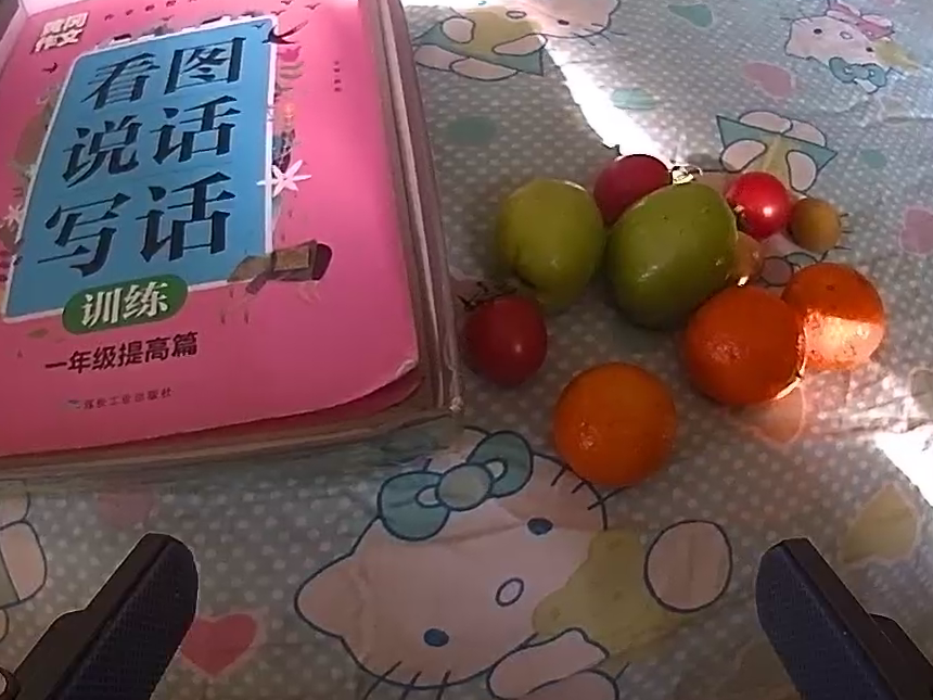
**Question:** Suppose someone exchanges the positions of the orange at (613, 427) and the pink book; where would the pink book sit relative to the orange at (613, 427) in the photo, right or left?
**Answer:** right

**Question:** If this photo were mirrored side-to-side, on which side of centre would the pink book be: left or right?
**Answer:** right

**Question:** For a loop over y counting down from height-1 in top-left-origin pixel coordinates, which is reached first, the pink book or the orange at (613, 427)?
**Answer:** the orange

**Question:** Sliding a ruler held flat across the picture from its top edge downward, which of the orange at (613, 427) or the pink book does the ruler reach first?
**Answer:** the pink book

